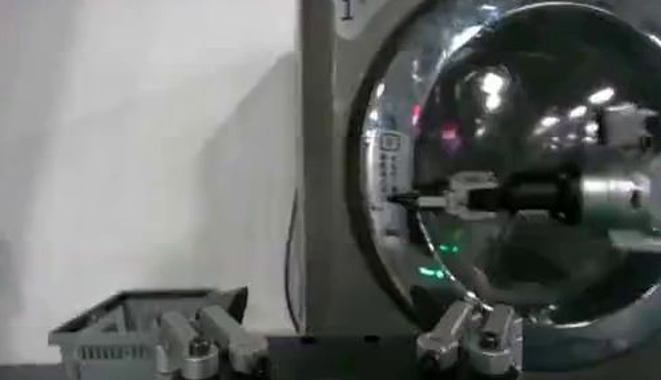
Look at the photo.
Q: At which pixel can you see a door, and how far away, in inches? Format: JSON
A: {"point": [526, 105], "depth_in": 26}
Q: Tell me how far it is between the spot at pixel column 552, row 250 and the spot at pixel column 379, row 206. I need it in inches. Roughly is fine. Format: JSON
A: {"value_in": 11}
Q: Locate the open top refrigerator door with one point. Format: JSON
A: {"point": null}
